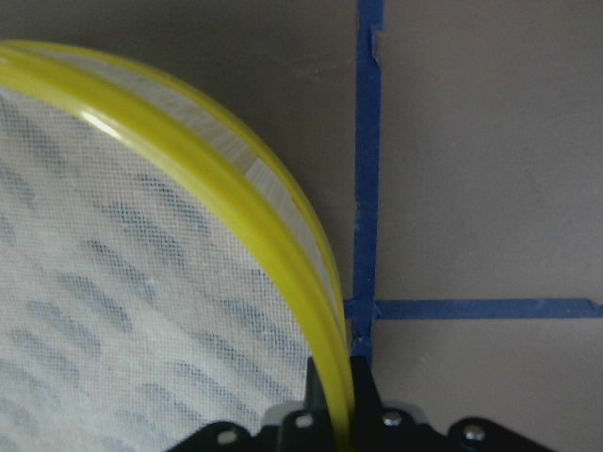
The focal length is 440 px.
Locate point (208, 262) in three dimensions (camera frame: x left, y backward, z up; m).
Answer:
(0.036, -0.165, -0.014)

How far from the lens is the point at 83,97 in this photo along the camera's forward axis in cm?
10.6

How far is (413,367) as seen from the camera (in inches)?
8.23

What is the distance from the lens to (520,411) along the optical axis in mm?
215

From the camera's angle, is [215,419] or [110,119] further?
[215,419]

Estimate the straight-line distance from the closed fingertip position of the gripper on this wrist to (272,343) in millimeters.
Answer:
28

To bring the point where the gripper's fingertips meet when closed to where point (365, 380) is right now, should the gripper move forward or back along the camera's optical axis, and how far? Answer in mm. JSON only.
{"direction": "back", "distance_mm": 23}

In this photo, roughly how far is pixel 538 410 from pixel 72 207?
23.1 centimetres

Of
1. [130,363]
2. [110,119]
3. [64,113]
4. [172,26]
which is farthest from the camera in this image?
[130,363]

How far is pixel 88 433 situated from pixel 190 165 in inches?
6.32

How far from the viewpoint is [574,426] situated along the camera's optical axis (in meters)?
0.217

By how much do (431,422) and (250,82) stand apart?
0.182 metres

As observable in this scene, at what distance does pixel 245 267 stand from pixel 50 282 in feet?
0.282

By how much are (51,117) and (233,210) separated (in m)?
0.082

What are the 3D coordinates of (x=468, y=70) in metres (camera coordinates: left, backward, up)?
(-0.063, -0.168, 0.060)

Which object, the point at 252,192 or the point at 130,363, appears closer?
the point at 252,192

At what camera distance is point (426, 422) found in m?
0.130

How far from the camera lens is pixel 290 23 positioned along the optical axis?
16.4 centimetres

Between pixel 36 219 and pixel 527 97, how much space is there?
0.196 meters

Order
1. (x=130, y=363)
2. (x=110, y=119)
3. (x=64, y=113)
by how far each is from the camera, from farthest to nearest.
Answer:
(x=130, y=363) → (x=64, y=113) → (x=110, y=119)

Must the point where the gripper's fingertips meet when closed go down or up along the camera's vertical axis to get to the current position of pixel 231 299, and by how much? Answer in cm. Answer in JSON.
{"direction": "up", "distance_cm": 2.9}

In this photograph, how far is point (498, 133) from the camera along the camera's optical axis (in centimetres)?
17.5

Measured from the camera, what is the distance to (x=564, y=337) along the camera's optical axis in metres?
0.202

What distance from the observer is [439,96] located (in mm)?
171

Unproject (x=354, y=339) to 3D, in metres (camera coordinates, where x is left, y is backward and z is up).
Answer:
(-0.024, -0.205, -0.053)

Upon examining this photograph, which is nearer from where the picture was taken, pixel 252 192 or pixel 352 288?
pixel 252 192

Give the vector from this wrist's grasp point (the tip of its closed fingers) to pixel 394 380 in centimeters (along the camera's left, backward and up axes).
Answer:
(-3.2, -5.2, -1.7)
